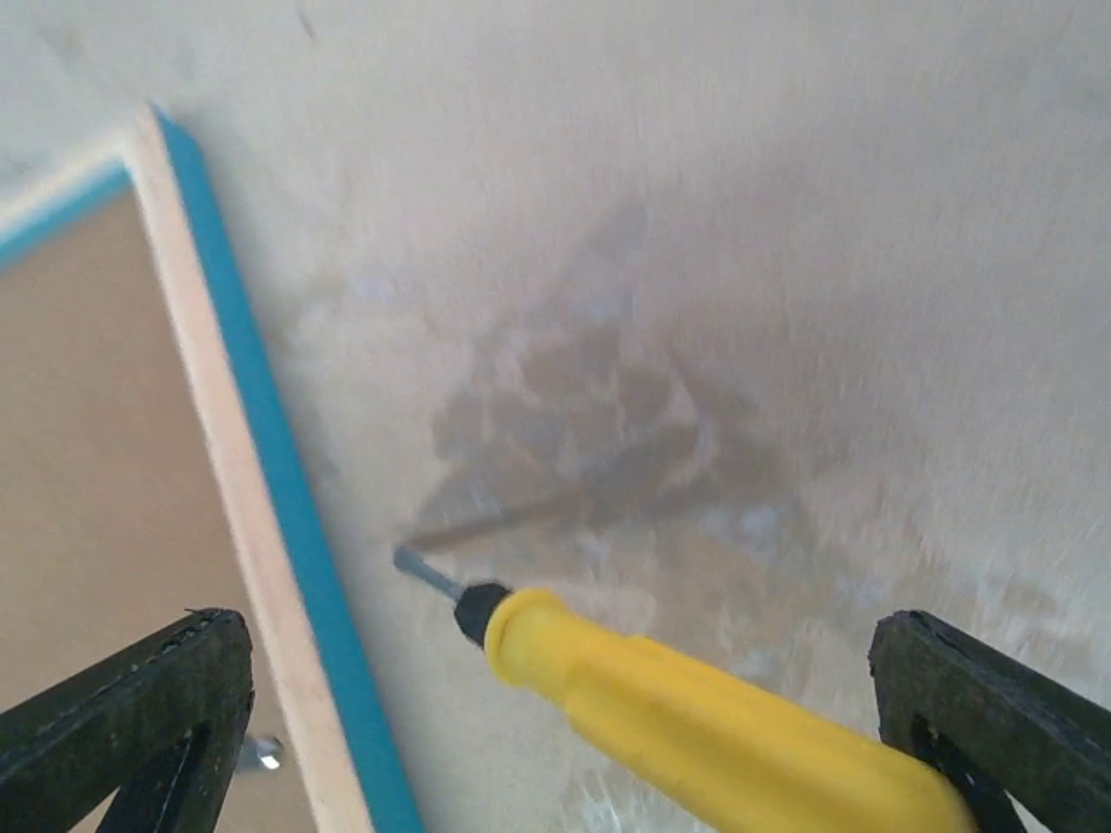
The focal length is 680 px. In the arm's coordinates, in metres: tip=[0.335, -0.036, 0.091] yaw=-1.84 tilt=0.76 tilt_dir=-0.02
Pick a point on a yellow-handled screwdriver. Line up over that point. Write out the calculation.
Yellow-handled screwdriver: pixel (742, 755)
Going straight down, the gripper lands at: (561, 649)
Gap right in the image: about 0.024 m
Gap up in the image: about -0.011 m
Image right, in the arm's axes = (cos(yaw), sin(yaw)) = (cos(-1.84), sin(-1.84)) = (-0.266, -0.964)
Image up, in the arm's axes = (-sin(yaw), cos(yaw)) = (0.964, -0.266)
Move = gap right * image right + gap up * image up = 0.024 * (-0.266, -0.964) + (-0.011) * (0.964, -0.266) = (-0.017, -0.020) m
New position = tip + move = (0.335, -0.036) + (-0.017, -0.020) = (0.318, -0.056) m
Distance to move = sqrt((-0.017)^2 + (-0.020)^2) = 0.026 m
Lined up before the move (within 0.02 m)? 0.026 >= 0.02, so no
